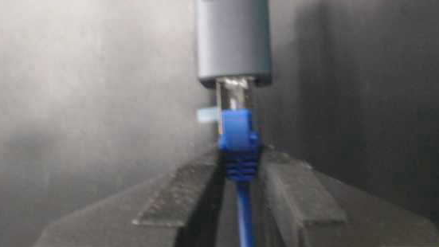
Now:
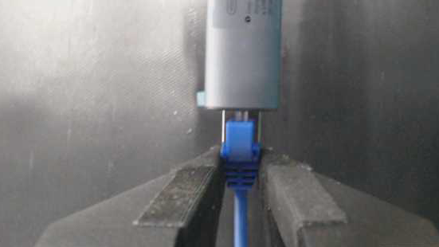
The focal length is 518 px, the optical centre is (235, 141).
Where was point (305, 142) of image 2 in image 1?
[301, 149]
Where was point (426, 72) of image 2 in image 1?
[410, 81]
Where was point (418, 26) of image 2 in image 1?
[399, 40]
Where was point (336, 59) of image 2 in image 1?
[325, 73]
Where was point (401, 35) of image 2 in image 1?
[384, 48]
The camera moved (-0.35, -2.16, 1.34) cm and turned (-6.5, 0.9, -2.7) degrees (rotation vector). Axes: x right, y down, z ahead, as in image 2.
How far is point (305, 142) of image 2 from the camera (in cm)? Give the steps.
Same point in image 1: (301, 149)
Lens distortion: small
Without the rotation = (301, 149) rotated by (6.5, -0.9, 2.7) degrees = (294, 93)
Shift in y = 93 - 142 = -49 px
Pixels from centre = 93 - 141 = -48 px
Depth = (focal length * move down - pixels from centre * move ahead) / shift = (518 * (-2.16) - (-48) * 1.34) / (-49) = (-1118.88 - (-64.32)) / (-49) = -1054.56 / (-49) = 21.5 cm
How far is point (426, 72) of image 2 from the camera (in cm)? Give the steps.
Same point in image 1: (410, 81)
Lens distortion: small
Without the rotation = (410, 81) rotated by (6.5, -0.9, 2.7) degrees = (408, 29)
Shift in y = 29 - 72 = -43 px
Pixels from centre = 29 - 141 = -112 px
Depth = (focal length * move down - pixels from centre * move ahead) / shift = (518 * (-2.16) - (-112) * 1.34) / (-43) = (-1118.88 - (-150.08)) / (-43) = -968.8 / (-43) = 22.5 cm
